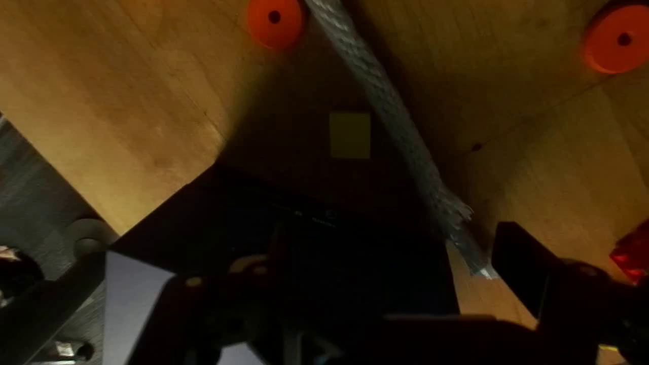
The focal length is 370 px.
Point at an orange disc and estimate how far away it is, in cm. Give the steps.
Position in the image: (276, 15)
Endpoints: (248, 24), (303, 24)
Apparent span = 303 - 248 = 55 px
Actual span ≈ 3.4 cm
Distance from the camera = focal length × actual span / apparent span = 370 × 3.4 / 55 = 22.9 cm
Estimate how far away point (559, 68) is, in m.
0.218
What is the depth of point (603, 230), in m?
0.253
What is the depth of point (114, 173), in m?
0.308
